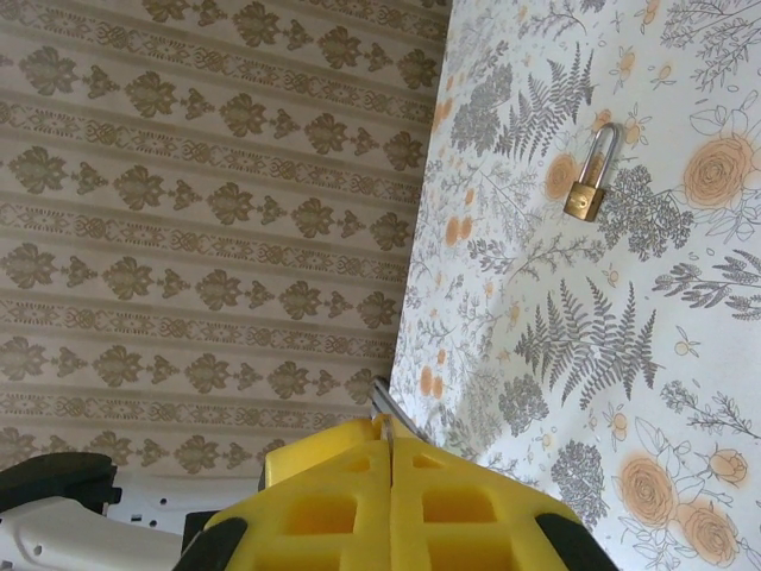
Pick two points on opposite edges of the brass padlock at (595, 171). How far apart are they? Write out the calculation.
Physical span ≈ 7.3 cm
Endpoints: (577, 216), (614, 124)
Apparent span = √((614 − 577)² + (216 − 124)²) = 99 px
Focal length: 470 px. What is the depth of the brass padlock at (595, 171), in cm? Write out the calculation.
Distance = focal length × physical span / apparent span = 470 × 7.3 / 99 = 34.7 cm
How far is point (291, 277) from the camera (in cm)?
78.9
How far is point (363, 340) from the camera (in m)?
0.835
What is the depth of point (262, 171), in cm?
75.6
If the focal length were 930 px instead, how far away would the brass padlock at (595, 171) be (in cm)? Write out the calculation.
Distance = focal length × physical span / apparent span = 930 × 7.3 / 99 = 68.6 cm
